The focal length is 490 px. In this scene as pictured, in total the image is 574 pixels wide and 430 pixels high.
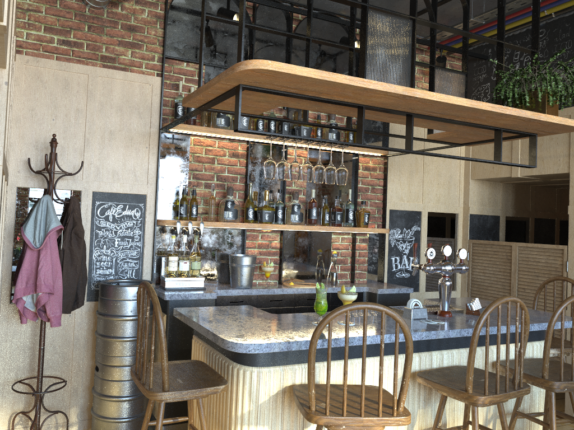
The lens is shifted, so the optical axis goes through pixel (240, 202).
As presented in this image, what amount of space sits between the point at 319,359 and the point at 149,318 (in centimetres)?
135

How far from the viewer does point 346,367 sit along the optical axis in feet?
6.19

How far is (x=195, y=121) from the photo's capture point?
12.1 ft

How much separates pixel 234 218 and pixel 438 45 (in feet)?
8.35

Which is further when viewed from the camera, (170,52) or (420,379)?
(170,52)

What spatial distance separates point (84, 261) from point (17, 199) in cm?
61

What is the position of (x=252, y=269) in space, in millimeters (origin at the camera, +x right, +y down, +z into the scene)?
(95, 507, 3716)

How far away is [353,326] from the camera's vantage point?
2489mm

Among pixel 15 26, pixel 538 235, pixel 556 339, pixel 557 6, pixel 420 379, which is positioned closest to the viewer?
pixel 420 379

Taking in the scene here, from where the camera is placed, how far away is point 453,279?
16.0 ft

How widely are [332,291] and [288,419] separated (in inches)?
72.7

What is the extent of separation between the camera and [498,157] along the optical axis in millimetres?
3096

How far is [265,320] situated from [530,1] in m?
3.09

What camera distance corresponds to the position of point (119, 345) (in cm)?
315

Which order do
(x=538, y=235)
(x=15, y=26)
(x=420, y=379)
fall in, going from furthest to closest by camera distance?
1. (x=538, y=235)
2. (x=15, y=26)
3. (x=420, y=379)

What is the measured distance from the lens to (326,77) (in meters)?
2.22

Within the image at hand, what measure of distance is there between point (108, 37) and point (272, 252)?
207 cm

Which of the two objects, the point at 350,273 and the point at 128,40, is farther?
the point at 350,273

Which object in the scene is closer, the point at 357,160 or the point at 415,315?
the point at 415,315

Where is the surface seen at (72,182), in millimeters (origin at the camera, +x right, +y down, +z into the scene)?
(-1152, -134, 3397)

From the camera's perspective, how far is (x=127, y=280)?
3504 millimetres

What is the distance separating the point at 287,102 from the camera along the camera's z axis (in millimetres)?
2659

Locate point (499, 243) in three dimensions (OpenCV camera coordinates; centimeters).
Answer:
(239, 38, 455)
